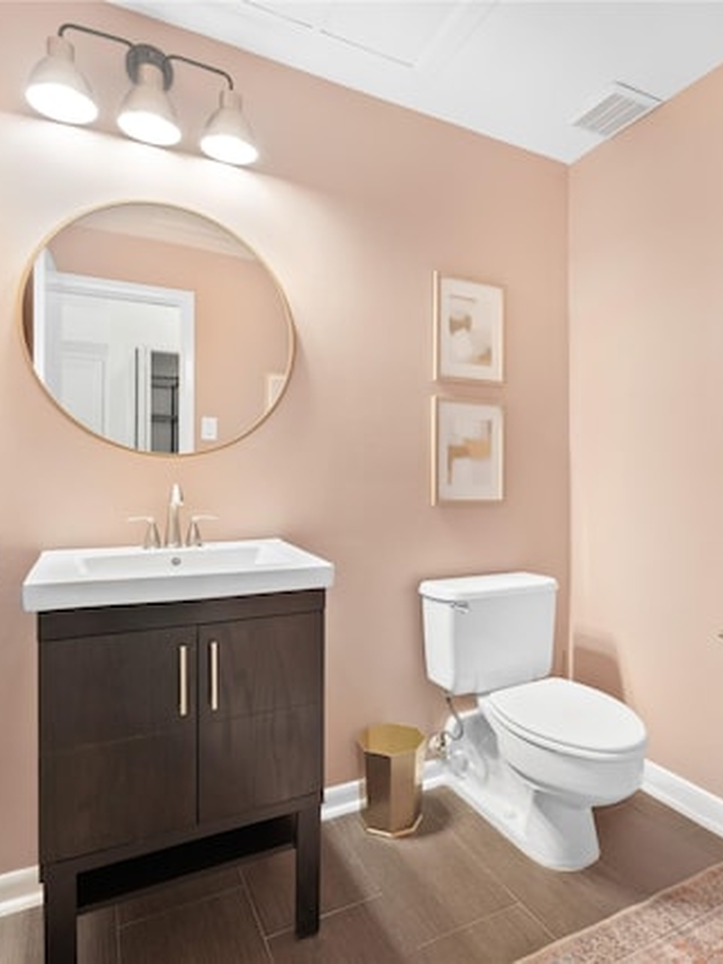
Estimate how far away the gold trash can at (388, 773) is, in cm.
188.8
